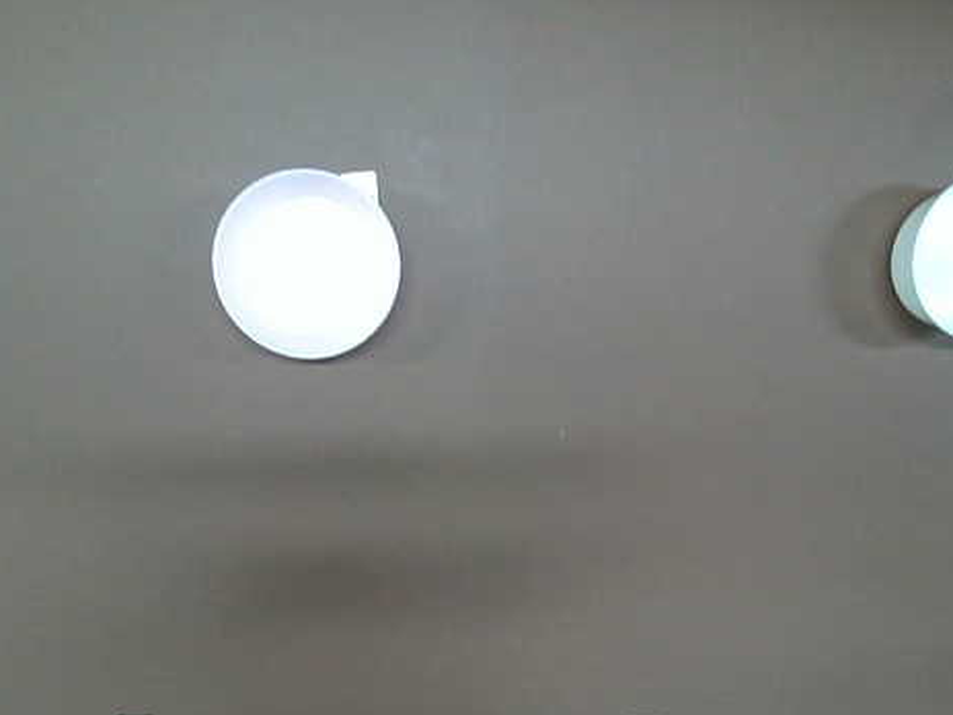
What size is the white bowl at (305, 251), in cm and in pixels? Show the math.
Physical span ≈ 12.2 cm
Edges: (307, 169), (307, 358)
Span in the image = 358 - 169 = 189 px
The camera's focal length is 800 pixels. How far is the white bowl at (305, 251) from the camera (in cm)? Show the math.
Depth = focal length * physical span / span in the image = 800 * 12.2 / 189 = 51.6 cm
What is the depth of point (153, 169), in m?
0.533
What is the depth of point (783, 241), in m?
0.577
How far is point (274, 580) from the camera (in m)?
0.589
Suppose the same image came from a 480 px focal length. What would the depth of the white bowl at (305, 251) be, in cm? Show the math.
Depth = focal length * physical span / span in the image = 480 * 12.2 / 189 = 31.0 cm
